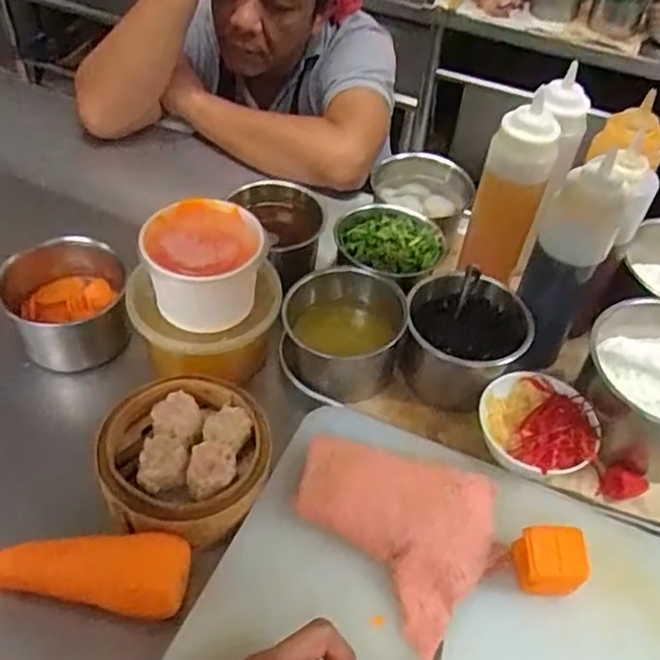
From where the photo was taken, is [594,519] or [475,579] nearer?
[475,579]

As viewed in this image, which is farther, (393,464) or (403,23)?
(403,23)

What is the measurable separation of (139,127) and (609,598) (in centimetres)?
82.7

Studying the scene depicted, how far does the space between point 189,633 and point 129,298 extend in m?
0.310

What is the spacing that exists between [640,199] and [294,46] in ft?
1.927

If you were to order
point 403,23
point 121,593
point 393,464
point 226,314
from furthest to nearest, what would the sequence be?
point 403,23 → point 226,314 → point 393,464 → point 121,593

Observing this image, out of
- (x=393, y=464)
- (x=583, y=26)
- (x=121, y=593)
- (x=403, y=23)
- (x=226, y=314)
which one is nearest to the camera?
(x=121, y=593)

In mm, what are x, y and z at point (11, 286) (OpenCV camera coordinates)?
(-340, -46, 720)

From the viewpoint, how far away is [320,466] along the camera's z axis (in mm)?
583

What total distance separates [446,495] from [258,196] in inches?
15.85

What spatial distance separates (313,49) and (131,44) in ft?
0.943

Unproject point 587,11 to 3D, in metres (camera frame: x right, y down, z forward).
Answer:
(0.571, -0.707, 1.498)

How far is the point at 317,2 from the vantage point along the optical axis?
0.954m

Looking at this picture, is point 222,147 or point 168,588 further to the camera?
point 222,147

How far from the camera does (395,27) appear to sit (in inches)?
65.24

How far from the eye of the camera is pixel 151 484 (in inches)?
22.12

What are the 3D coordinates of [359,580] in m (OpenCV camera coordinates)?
(0.023, 0.197, 0.531)

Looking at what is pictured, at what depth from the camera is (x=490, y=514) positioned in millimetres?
567

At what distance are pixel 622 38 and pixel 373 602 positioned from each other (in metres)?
1.409

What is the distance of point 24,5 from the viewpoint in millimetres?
2315

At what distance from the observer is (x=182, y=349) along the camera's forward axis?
0.638 meters

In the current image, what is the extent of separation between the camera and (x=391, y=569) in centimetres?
53.3

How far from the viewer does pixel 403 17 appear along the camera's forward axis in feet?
5.442
